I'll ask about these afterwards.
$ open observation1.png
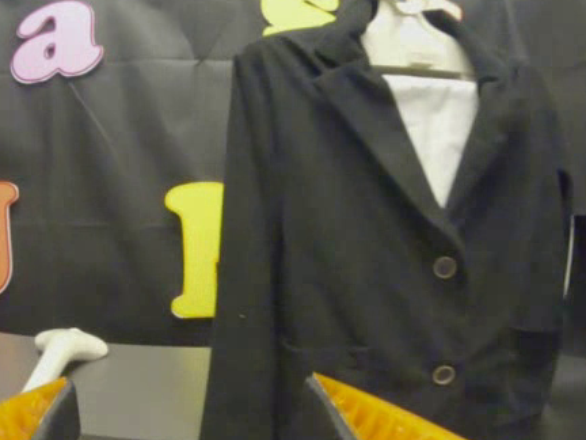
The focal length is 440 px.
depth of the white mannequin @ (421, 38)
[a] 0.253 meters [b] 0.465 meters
[b]
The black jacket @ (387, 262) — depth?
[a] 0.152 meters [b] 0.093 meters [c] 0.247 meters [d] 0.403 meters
[d]
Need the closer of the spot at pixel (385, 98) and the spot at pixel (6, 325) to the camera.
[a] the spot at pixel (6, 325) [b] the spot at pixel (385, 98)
[b]
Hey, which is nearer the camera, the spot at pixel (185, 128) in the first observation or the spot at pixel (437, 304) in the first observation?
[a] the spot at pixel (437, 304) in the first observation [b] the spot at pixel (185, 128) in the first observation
[a]
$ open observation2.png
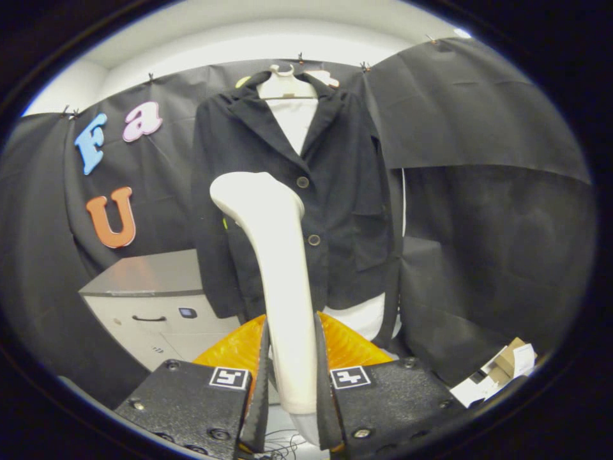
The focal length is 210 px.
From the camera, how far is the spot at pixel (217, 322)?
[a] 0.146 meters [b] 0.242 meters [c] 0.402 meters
[c]
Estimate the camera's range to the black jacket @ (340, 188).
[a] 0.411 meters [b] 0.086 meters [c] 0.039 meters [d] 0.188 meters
[a]
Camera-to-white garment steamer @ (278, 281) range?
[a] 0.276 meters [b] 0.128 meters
[b]
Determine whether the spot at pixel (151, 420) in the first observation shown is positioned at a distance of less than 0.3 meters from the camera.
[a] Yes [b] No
[b]
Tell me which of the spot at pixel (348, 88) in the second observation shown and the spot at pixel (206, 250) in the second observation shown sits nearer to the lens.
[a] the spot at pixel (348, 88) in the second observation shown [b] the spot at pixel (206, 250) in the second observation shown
[b]
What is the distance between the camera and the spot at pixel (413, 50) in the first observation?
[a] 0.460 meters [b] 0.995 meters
[a]
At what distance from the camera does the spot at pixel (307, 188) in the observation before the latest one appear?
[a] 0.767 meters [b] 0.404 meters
[b]
